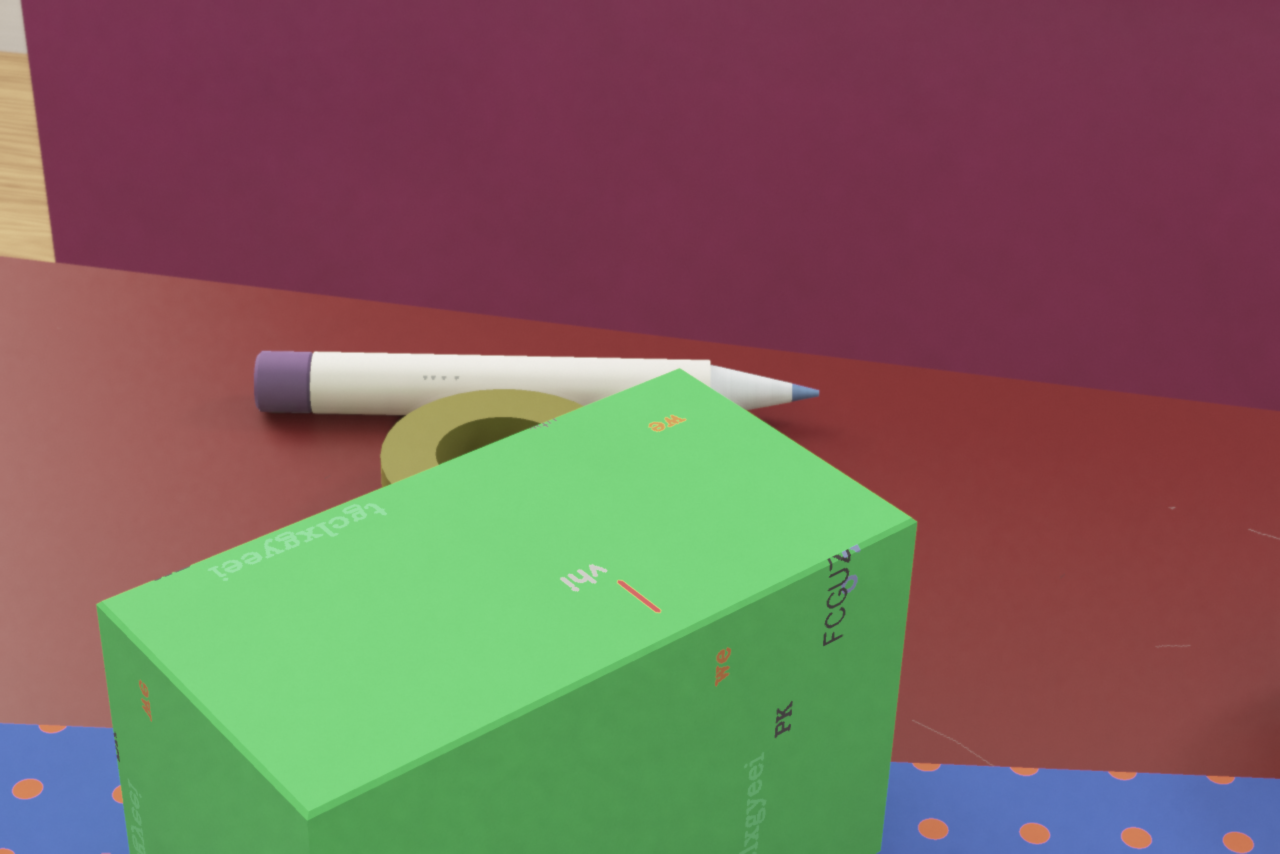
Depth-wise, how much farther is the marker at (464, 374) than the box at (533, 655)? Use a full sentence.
The camera's distance to the marker at (464, 374) is greater than its distance to the box at (533, 655) by 20.9 cm.
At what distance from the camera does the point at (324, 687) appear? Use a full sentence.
Relative to the camera, the point at (324, 687) sits at a depth of 36.0 cm.
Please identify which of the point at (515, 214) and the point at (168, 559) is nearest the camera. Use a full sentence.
Looking at the point at (515, 214) and the point at (168, 559), what sits nearer the lens is the point at (168, 559).
